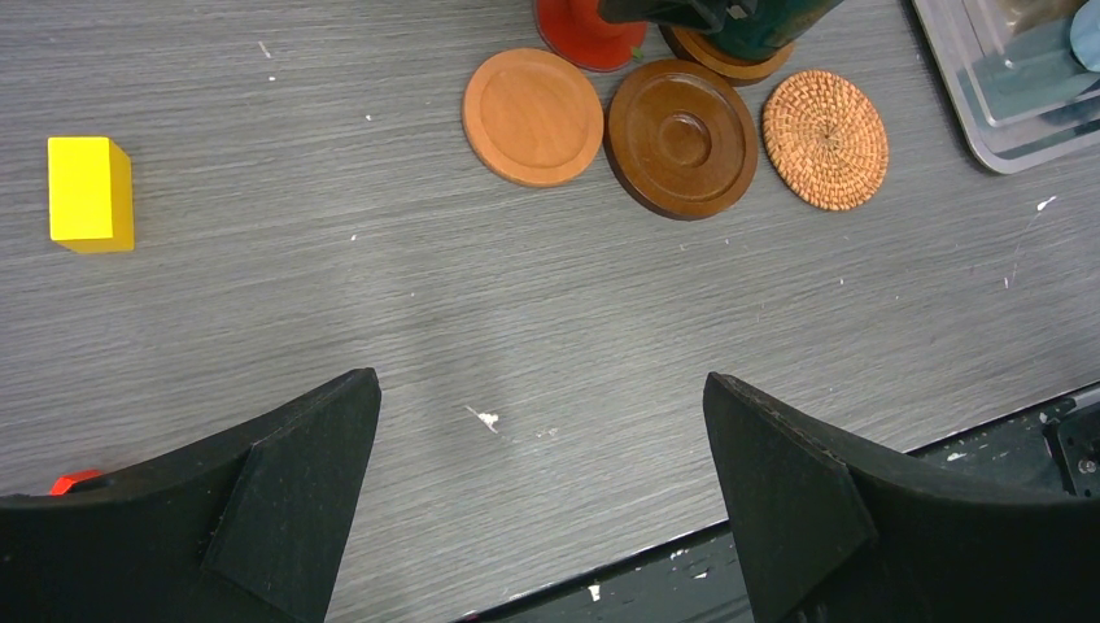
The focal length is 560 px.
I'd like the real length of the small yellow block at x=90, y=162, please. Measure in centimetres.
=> 5.5 cm.
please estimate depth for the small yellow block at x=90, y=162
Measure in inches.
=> 10.4 in.
